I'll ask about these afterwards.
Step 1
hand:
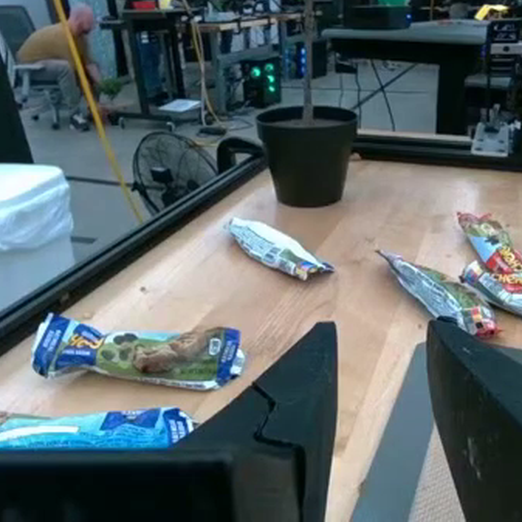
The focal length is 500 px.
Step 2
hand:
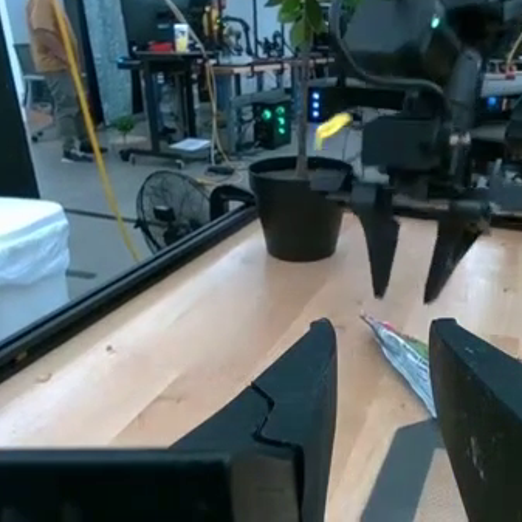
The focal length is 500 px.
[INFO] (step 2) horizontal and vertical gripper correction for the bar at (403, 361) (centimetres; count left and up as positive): -4.0, -14.6
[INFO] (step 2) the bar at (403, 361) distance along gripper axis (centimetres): 21.7
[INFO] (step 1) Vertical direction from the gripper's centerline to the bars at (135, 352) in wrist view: down
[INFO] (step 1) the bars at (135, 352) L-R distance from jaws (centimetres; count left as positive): 13.6
